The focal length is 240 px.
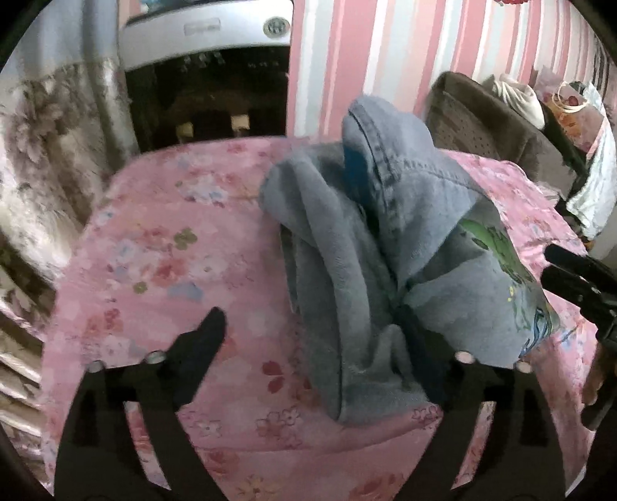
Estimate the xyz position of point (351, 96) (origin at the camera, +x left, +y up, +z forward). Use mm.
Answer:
(-157, 550, 730)

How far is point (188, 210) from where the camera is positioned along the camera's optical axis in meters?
0.243

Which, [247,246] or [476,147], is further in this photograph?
[476,147]

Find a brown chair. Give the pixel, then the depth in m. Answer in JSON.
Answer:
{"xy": [481, 127], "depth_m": 0.569}

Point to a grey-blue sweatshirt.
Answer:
(366, 251)

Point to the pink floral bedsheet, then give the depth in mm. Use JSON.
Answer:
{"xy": [154, 251], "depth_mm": 201}

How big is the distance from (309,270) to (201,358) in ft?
0.305

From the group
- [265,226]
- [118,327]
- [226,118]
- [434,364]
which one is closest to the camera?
[434,364]

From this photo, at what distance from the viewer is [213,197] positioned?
0.855ft

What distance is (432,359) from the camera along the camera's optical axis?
6.6cm

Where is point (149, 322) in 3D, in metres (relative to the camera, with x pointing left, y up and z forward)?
(0.128, -0.060, 0.154)

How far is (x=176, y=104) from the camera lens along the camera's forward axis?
1.234 feet

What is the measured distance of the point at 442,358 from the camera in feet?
0.214

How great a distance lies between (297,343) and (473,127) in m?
0.883

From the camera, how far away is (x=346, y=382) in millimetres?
112

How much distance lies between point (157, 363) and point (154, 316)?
0.409 feet

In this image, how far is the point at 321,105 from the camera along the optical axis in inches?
29.28

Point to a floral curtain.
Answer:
(46,153)

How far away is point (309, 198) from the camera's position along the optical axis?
145 millimetres

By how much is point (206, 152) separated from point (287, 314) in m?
0.301

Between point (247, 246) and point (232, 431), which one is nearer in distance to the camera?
point (232, 431)
